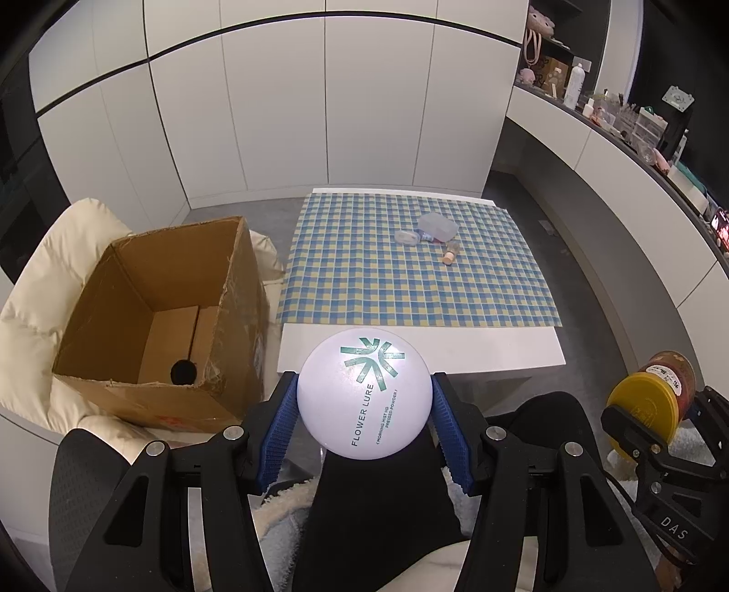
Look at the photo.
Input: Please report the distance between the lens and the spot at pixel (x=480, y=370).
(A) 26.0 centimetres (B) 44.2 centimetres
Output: B
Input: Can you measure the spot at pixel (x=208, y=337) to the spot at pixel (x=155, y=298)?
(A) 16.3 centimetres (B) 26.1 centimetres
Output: A
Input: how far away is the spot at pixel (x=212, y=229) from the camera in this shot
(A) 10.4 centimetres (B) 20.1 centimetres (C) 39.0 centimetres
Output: C
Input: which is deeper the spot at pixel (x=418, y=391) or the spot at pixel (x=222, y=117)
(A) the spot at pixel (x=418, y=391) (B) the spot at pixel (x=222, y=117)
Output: B
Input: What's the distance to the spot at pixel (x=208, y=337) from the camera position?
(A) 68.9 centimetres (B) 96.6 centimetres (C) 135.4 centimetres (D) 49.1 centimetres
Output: D
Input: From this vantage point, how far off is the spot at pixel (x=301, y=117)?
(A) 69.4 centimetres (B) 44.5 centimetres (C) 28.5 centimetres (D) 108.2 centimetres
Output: D
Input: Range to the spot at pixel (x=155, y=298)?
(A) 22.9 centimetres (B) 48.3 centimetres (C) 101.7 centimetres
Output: B
